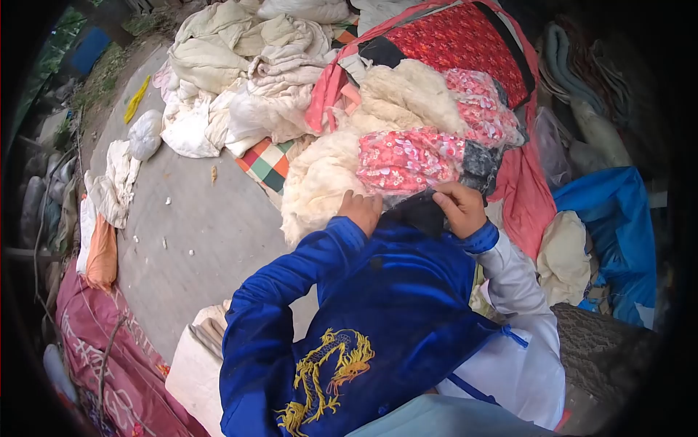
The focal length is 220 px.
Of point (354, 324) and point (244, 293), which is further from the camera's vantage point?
point (244, 293)

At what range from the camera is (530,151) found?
0.874 meters

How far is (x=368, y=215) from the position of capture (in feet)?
1.572

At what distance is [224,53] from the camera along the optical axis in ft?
3.164

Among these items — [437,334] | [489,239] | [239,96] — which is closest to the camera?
[437,334]

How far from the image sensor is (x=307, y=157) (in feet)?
2.106

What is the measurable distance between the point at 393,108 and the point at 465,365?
0.585 m

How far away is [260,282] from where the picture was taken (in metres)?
0.392

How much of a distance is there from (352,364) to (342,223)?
290mm

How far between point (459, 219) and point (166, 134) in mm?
1810

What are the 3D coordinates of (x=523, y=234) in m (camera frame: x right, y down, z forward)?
(0.853, 0.130, 0.808)

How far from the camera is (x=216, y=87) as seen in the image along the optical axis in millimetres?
1064

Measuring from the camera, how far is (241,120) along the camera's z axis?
3.088ft

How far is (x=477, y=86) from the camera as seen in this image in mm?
498

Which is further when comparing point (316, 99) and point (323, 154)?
point (316, 99)

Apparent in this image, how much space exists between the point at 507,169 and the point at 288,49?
1310 millimetres

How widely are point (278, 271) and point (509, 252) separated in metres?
0.437

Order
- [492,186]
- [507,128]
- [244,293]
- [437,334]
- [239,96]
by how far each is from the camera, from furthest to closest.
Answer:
1. [239,96]
2. [492,186]
3. [507,128]
4. [244,293]
5. [437,334]

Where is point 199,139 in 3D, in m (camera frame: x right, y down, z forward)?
(-0.849, -0.396, 1.064)

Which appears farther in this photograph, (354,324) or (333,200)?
(333,200)

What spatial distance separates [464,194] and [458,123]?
0.882 ft

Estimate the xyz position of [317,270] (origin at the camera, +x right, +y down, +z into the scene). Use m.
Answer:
(-0.055, 0.127, 0.433)

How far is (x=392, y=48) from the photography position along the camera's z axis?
62.6 centimetres
